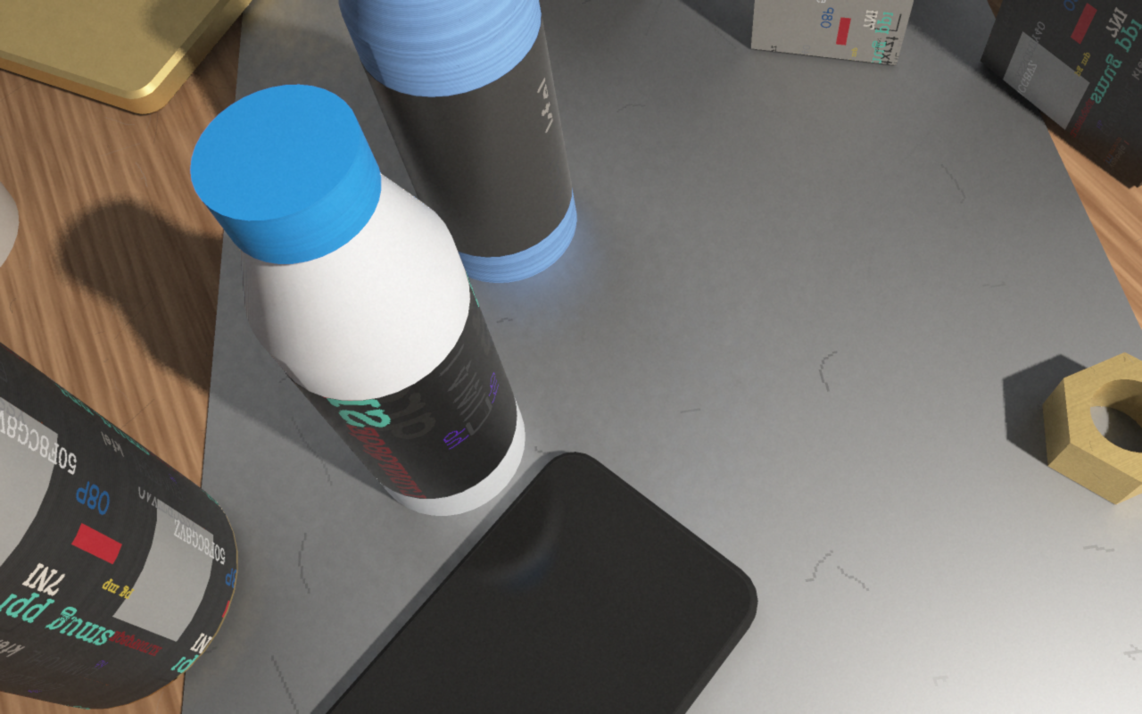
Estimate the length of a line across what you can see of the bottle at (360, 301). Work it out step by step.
True span ≈ 4.4 cm
Endpoints: (281, 367), (448, 230)
Span in the image = √((448 − 281)² + (367 − 230)²) = 216 px
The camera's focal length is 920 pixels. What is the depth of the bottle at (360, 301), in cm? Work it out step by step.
Distance = focal length × true span ÷ span in the image = 920 × 4.4 ÷ 216 = 18.7 cm
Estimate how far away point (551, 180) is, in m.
0.270
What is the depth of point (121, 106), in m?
0.352
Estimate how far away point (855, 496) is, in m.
0.253
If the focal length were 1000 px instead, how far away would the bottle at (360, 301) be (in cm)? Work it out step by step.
Distance = focal length × true span ÷ span in the image = 1000 × 4.4 ÷ 216 = 20.4 cm
